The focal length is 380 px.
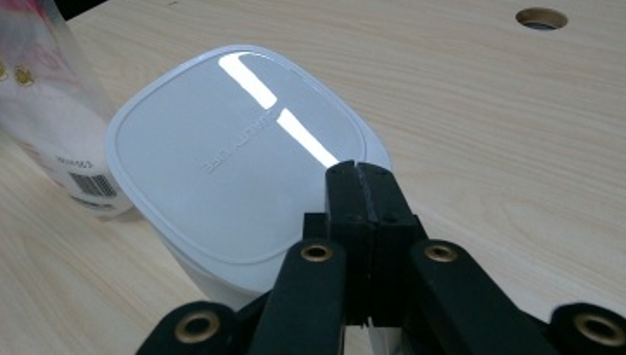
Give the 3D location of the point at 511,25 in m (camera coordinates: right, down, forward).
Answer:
(0.206, -0.158, 0.380)

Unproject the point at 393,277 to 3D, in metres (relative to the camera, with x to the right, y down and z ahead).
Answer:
(0.017, 0.021, 0.079)

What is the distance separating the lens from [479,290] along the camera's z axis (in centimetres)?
6.0

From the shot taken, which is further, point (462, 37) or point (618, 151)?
point (462, 37)

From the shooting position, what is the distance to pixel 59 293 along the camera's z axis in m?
0.24

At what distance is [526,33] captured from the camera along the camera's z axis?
1.199 ft

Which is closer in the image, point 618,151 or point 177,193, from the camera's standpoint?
point 177,193

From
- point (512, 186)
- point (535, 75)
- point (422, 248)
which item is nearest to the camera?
point (422, 248)

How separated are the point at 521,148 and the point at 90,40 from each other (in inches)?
19.51

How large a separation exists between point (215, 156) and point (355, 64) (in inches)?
10.18

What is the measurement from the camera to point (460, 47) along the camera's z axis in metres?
0.36

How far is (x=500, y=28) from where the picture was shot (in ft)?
1.24

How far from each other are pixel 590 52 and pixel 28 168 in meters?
0.51

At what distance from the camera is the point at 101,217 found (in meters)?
0.27

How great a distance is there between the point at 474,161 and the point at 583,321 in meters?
0.23

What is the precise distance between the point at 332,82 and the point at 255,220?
0.832 ft

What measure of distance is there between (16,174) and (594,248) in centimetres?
43.0

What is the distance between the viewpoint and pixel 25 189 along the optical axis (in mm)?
307

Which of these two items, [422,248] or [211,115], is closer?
[422,248]

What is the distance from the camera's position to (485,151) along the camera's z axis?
0.896 ft

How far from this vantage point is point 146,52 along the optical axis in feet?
1.41

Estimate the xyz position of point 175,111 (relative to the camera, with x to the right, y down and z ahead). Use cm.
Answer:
(-5.5, -2.7, 15.3)

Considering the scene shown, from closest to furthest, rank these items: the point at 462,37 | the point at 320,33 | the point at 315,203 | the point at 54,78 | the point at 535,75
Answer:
the point at 315,203
the point at 54,78
the point at 535,75
the point at 462,37
the point at 320,33
